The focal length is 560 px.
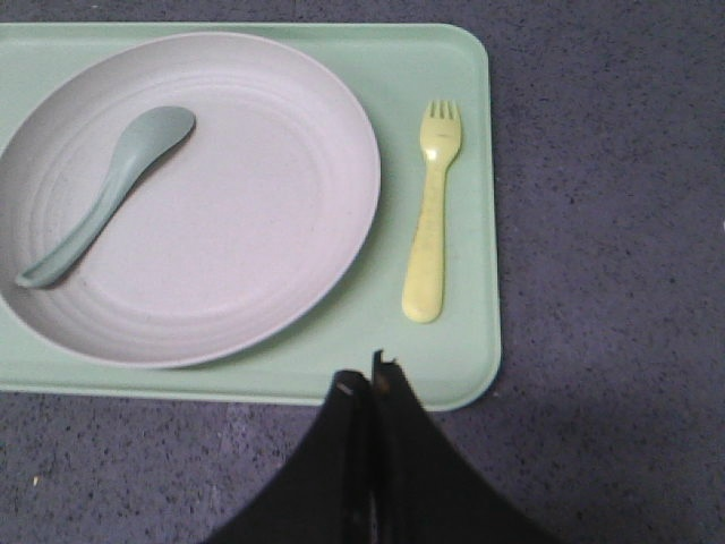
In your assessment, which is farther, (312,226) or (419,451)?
(312,226)

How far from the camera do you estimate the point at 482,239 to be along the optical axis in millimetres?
330

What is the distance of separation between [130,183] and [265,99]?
10.4cm

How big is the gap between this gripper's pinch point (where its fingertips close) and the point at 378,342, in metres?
0.19

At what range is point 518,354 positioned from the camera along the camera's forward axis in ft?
0.99

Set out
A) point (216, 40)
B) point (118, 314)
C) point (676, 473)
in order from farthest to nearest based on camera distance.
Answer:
point (216, 40), point (118, 314), point (676, 473)

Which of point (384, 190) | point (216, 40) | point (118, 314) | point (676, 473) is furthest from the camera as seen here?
point (216, 40)

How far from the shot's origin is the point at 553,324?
1.011 ft

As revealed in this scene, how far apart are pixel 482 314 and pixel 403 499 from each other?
0.25m

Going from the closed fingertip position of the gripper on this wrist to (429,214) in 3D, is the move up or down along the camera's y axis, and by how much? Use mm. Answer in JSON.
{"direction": "up", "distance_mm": 59}

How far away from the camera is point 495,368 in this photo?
0.931 feet

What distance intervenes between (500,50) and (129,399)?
13.16 inches

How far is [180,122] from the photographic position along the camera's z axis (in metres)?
0.37

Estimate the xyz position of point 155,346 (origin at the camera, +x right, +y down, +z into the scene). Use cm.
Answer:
(-10.7, 4.6, 29.4)

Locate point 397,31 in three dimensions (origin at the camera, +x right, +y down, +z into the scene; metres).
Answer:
(0.027, -0.164, 0.403)

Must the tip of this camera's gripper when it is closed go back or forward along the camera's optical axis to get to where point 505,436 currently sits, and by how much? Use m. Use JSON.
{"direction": "forward", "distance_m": 0.166}

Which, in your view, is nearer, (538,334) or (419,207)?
(538,334)

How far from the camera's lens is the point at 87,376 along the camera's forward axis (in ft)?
0.98

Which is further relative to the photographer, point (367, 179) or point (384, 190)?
point (384, 190)

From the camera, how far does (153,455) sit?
0.939 feet

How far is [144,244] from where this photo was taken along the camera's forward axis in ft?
1.10

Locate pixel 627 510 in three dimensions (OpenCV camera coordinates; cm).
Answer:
(12.6, 11.8, 26.5)

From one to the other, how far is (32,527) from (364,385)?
25.7cm

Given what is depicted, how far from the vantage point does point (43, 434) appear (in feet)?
0.96

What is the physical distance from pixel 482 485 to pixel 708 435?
265 mm

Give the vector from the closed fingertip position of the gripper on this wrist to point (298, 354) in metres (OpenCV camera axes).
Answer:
(-0.036, 0.020, 0.188)

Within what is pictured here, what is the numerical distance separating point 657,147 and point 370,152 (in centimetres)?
18.6
